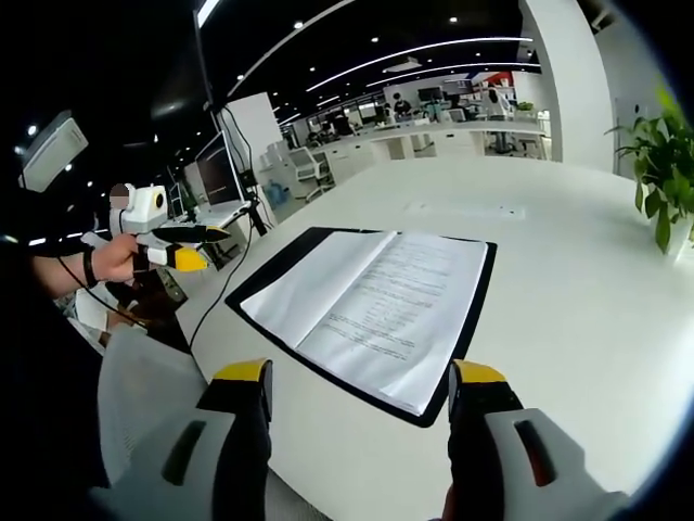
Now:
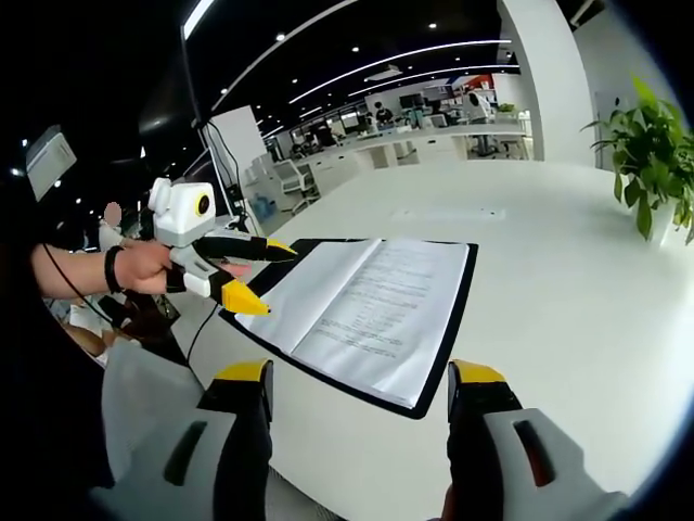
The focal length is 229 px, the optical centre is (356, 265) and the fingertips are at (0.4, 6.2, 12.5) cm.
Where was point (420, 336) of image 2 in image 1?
[433, 338]
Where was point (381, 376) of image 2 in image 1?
[389, 379]
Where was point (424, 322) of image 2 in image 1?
[438, 324]
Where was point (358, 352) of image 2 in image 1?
[367, 351]
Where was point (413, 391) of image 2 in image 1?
[422, 397]
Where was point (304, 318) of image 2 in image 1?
[312, 311]
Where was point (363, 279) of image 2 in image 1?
[376, 273]
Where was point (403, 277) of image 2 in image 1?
[419, 273]
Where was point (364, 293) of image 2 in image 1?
[377, 288]
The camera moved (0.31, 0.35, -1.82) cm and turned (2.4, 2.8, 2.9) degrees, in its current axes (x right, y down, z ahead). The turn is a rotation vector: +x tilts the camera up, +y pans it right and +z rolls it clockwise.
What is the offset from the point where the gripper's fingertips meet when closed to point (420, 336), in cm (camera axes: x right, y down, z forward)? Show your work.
Match in image 1: (433, 338)
Lens distortion: small
Corrected for the turn = (433, 338) rotated by (-2.4, -2.8, -2.9) degrees = (426, 344)
Parallax in y = 344 - 336 = 8 px, too small to triangulate
Estimated depth ≈ 26.0 cm
Right of the camera ≈ 7.7 cm
Down from the camera ≈ 8.6 cm
Offset = (right, down, depth) - fingertips = (7.7, 8.6, 26.0) - (0.4, 6.2, 12.5) = (7.3, 2.4, 13.5) cm
Is that point where the fingertips would close? no
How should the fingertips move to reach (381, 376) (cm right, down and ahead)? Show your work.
Match in image 1: (389, 379)
Lens distortion: too large to triangulate
Estimated depth ≈ 23.0 cm
Right of the camera ≈ 2.8 cm
Down from the camera ≈ 12.2 cm
Offset = (right, down, depth) - fingertips = (2.8, 12.2, 23.0) - (0.4, 6.2, 12.5) = (2.4, 6.0, 10.5) cm
Is that point where the fingertips would close? no
